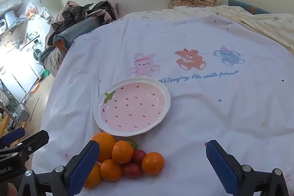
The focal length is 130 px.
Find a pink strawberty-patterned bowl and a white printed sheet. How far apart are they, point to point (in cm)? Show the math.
Pink strawberty-patterned bowl: pixel (132, 106), depth ~ 34.8 cm
White printed sheet: pixel (221, 111), depth ~ 28.0 cm
Offset in the image plane ~ 21.9 cm
Depth offset = 34.8 - 28.0 = 6.8 cm
Total distance = sqrt(offset in the image plane**2 + depth offset**2) = sqrt(21.9**2 + 6.8**2) = 22.9 cm
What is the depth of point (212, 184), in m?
0.173
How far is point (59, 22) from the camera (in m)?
0.655
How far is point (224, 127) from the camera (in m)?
0.255
